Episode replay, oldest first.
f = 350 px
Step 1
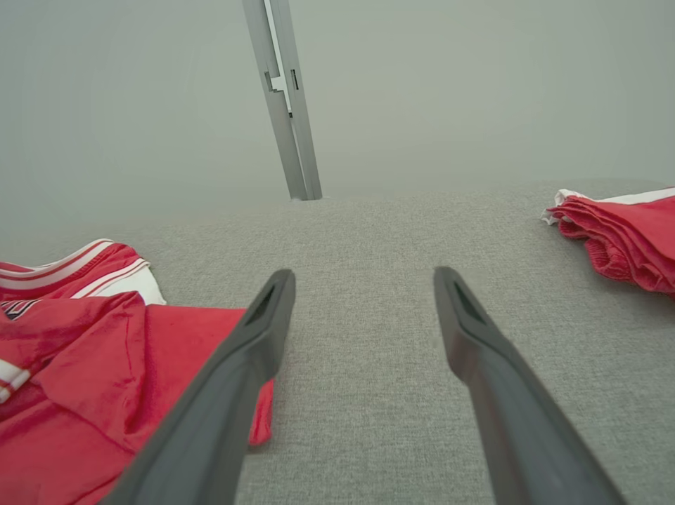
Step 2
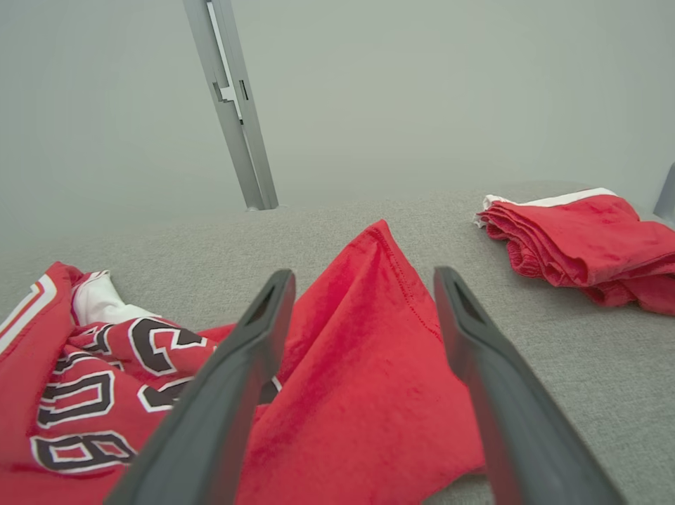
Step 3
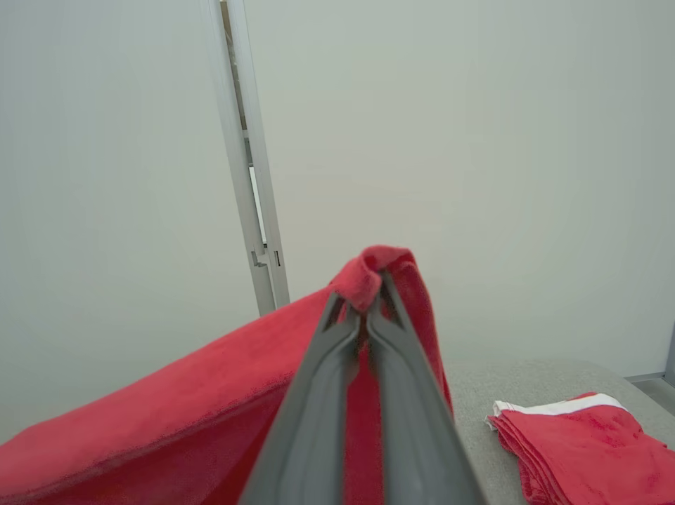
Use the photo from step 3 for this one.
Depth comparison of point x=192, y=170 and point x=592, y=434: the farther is point x=192, y=170.
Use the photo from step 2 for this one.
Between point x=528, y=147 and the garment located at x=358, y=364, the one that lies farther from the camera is point x=528, y=147.
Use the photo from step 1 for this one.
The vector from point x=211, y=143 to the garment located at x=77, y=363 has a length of 0.63 metres.
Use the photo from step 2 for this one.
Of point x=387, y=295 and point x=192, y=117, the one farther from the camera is point x=192, y=117.
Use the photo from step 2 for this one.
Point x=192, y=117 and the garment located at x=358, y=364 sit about 0.68 metres from each other.
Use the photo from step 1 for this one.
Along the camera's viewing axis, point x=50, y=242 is 0.46 metres out.
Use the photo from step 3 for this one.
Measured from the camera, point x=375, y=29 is 0.65 metres away.
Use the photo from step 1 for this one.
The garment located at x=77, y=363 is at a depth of 0.22 metres.
